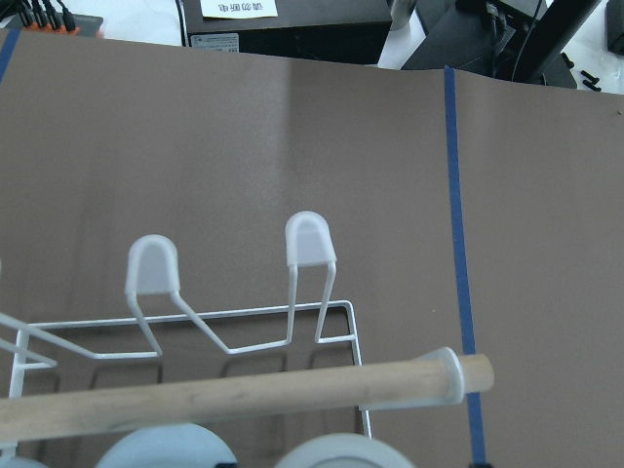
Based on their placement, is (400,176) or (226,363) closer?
(226,363)

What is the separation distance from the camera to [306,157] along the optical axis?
0.39 metres

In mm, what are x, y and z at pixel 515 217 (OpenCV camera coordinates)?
(175, -13, 391)

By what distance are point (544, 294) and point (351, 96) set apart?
0.24 metres

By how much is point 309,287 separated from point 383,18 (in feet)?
1.10

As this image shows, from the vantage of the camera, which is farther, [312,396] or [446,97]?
[446,97]

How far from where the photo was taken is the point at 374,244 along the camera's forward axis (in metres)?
0.37

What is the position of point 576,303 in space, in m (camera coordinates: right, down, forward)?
(0.216, 0.058, 0.369)

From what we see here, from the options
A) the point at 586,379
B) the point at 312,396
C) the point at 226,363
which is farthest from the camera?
the point at 586,379

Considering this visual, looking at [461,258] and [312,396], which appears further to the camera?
[461,258]

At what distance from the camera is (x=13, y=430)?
140mm

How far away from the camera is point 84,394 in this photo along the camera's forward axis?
0.484 ft

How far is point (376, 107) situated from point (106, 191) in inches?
9.58

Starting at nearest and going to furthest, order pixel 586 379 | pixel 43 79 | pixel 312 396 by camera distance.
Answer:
1. pixel 312 396
2. pixel 586 379
3. pixel 43 79

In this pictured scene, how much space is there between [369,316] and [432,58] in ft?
1.11

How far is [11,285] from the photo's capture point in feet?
1.05

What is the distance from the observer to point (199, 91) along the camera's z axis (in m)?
0.40

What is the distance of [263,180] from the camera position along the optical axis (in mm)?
374

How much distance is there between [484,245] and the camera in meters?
0.38

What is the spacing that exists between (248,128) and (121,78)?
0.12 meters

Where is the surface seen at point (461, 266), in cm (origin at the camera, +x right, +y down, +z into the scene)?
(12.1, 2.8, 36.8)

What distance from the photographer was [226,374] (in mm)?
315

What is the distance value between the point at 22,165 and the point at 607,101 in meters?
0.54
